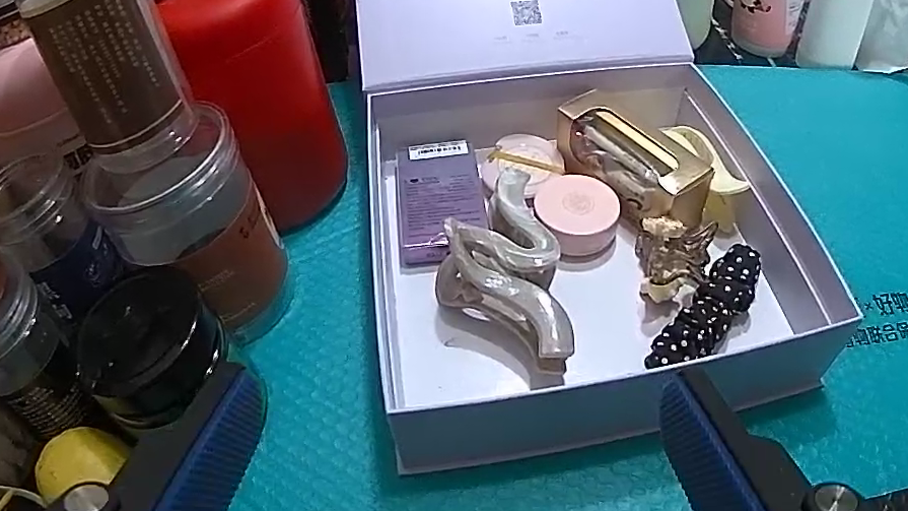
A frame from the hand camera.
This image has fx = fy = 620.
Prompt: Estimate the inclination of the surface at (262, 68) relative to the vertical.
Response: approx. 6°

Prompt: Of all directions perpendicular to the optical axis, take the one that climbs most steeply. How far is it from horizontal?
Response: approx. 41°

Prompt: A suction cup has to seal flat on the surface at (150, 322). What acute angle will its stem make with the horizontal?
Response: approx. 84°

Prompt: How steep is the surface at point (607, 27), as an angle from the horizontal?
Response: approx. 31°

